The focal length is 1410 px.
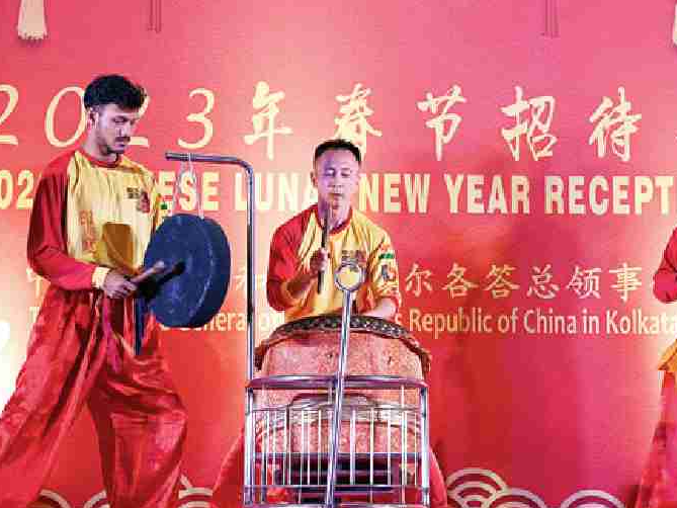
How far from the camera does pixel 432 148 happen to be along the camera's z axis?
7.03m

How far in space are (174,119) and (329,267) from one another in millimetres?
1275

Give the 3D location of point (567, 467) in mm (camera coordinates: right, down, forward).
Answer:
(1107, 1031, 6805)

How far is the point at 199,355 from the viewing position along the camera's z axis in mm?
6867

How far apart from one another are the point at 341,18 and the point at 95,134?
1528 mm

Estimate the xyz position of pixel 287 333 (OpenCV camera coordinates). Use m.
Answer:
(-0.20, 0.32, 5.64)

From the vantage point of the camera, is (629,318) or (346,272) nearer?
(346,272)

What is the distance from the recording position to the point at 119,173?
6.25 metres

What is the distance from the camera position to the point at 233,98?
23.0 ft

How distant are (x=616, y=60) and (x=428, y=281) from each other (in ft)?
4.86

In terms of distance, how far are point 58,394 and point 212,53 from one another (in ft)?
6.59

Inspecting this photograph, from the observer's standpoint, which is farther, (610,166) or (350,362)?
(610,166)

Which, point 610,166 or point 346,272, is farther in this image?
point 610,166

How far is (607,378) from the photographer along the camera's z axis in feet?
22.6

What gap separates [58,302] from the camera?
6.07m

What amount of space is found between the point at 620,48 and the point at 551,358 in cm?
162

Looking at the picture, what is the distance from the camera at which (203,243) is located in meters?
5.42

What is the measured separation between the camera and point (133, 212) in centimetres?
622

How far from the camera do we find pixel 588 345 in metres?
6.92

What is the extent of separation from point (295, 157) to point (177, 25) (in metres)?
0.88

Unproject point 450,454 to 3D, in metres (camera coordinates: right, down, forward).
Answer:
(0.54, 0.97, 6.81)
